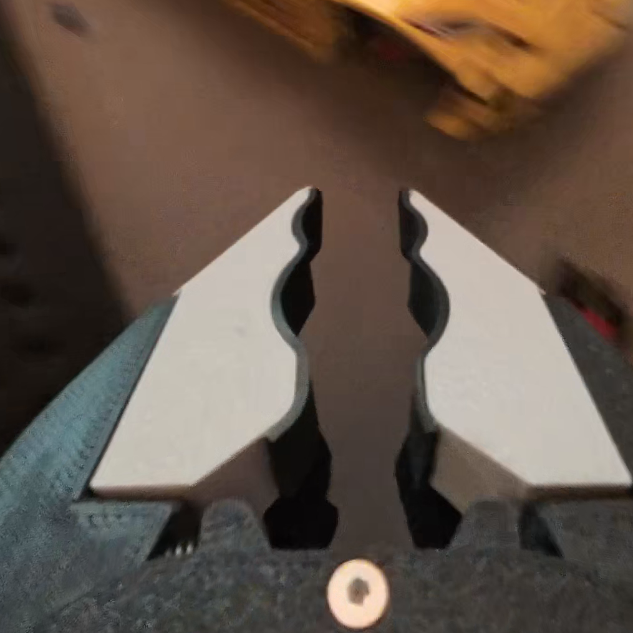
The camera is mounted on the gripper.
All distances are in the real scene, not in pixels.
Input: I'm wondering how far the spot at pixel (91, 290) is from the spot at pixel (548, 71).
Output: 0.182 m.
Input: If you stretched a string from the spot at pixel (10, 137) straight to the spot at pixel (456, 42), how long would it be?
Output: 0.176 m.
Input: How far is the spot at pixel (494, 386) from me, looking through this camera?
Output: 0.076 m.
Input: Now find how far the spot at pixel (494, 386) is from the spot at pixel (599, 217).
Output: 0.138 m.
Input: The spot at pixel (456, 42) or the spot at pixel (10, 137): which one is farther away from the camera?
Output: The spot at pixel (10, 137).
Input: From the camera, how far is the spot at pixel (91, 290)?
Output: 0.194 m.
